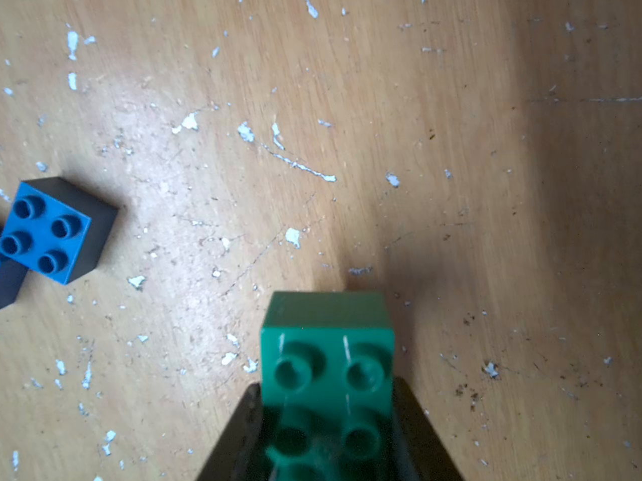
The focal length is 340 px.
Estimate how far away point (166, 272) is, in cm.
16.3
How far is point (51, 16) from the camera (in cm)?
14.7
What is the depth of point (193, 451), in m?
0.178
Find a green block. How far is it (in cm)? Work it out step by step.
Position in the image: (327, 332)
Endpoints: (263, 401), (391, 401)
Size in pixels = 391 − 263 = 128 px
Actual size ≈ 3.0 cm
Distance from the camera = focal length × actual size ÷ size in pixels = 340 × 3.0 ÷ 128 = 8.0 cm
